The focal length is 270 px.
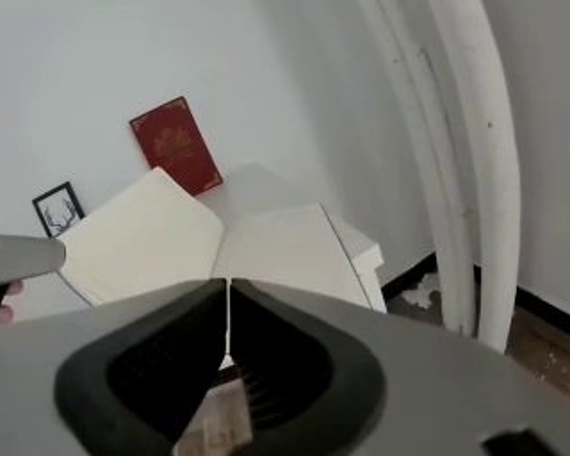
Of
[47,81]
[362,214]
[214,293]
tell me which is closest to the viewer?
[214,293]

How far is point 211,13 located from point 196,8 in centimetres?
4.7

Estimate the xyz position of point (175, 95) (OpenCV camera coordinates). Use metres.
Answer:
(-0.305, -0.367, 0.651)

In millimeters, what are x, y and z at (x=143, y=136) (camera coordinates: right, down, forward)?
(-381, -236, 630)

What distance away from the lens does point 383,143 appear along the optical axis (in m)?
0.899

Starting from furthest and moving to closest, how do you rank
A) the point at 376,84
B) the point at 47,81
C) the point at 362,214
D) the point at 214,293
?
1. the point at 362,214
2. the point at 376,84
3. the point at 47,81
4. the point at 214,293

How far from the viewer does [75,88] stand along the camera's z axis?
0.552m

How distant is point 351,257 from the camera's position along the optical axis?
25.4cm

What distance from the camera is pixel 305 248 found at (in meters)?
0.296

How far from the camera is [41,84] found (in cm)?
51.2

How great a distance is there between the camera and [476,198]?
56.4 cm

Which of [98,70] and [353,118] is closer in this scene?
[98,70]

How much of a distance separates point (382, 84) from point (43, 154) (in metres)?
1.129

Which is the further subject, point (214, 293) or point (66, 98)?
point (66, 98)

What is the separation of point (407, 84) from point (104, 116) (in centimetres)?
79.5

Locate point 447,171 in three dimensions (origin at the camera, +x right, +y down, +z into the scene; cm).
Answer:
(36.9, -10.7, 57.3)

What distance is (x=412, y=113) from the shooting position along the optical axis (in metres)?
0.554

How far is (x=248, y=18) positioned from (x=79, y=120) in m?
0.600

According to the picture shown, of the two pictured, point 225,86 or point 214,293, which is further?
point 225,86

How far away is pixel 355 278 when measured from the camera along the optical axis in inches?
9.13

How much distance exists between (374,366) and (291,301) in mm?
36

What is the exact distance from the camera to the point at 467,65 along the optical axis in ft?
1.180

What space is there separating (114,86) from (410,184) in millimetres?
1058
